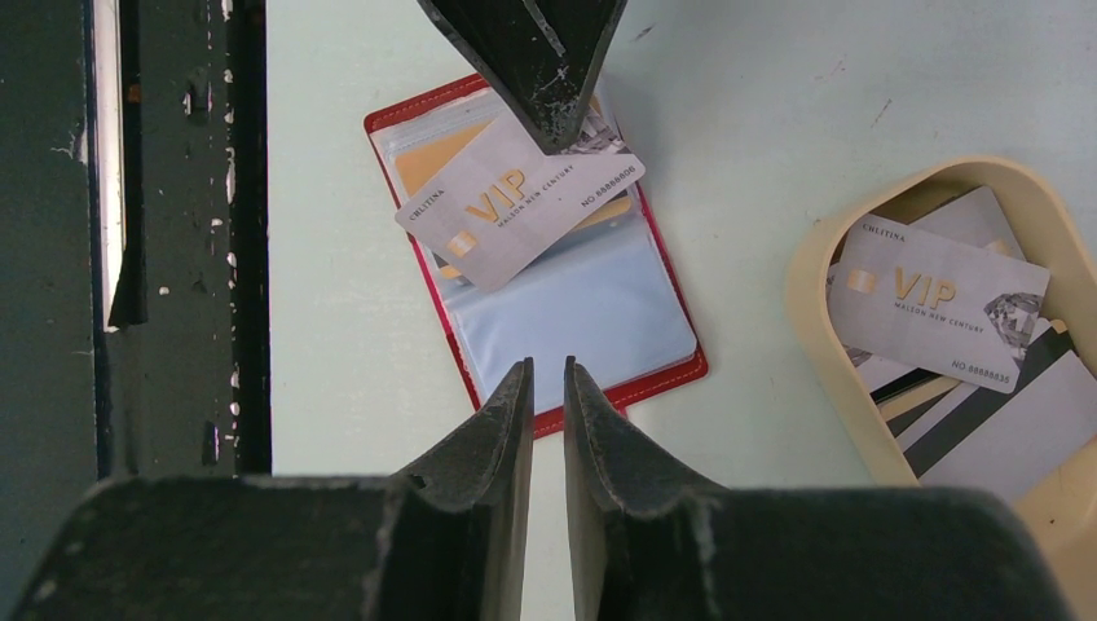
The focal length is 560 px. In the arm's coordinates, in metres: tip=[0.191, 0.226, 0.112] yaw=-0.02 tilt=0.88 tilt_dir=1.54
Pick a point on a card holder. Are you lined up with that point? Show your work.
Card holder: at (591, 304)
Going straight down, the gripper lands at: (544, 346)
Error right in the image ≈ 0.021 m
Error up in the image ≈ 0.018 m
Image right, in the arm's axes = (cos(yaw), sin(yaw)) = (cos(-0.02), sin(-0.02)) = (1.000, -0.020)
Image up, in the arm's axes = (-sin(yaw), cos(yaw)) = (0.020, 1.000)
Move = error right · image right + error up · image up = 0.021 · (1.000, -0.020) + 0.018 · (0.020, 1.000) = (0.021, 0.018) m
Goal = tip + move = (0.191, 0.226) + (0.021, 0.018) = (0.212, 0.244) m
Length of the move = √(0.021² + 0.018²) = 0.028 m
Lined up (within 0.02 m)? 0.028 ≥ 0.02, so no
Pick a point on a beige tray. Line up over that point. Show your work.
Beige tray: at (1057, 510)
Going straight down, the gripper lands at: (544, 346)
Error right in the image ≈ 0.235 m
Error up in the image ≈ -0.074 m
Image right, in the arm's axes = (cos(yaw), sin(yaw)) = (cos(-0.02), sin(-0.02)) = (1.000, -0.020)
Image up, in the arm's axes = (-sin(yaw), cos(yaw)) = (0.020, 1.000)
Move = error right · image right + error up · image up = 0.235 · (1.000, -0.020) + (-0.074) · (0.020, 1.000) = (0.234, -0.079) m
Goal = tip + move = (0.191, 0.226) + (0.234, -0.079) = (0.425, 0.147) m
Length of the move = √(0.234² + (-0.079)²) = 0.247 m
Already lined up (within 0.02 m)? 0.247 ≥ 0.02, so no
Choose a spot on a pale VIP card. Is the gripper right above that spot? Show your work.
Pale VIP card: at (934, 300)
Going straight down, the gripper lands at: (544, 346)
Error right in the image ≈ 0.158 m
Error up in the image ≈ 0.021 m
Image right, in the arm's axes = (cos(yaw), sin(yaw)) = (cos(-0.02), sin(-0.02)) = (1.000, -0.020)
Image up, in the arm's axes = (-sin(yaw), cos(yaw)) = (0.020, 1.000)
Move = error right · image right + error up · image up = 0.158 · (1.000, -0.020) + 0.021 · (0.020, 1.000) = (0.158, 0.018) m
Goal = tip + move = (0.191, 0.226) + (0.158, 0.018) = (0.349, 0.244) m
Length of the move = √(0.158² + 0.018²) = 0.159 m
Lined up (within 0.02 m)? 0.159 ≥ 0.02, so no
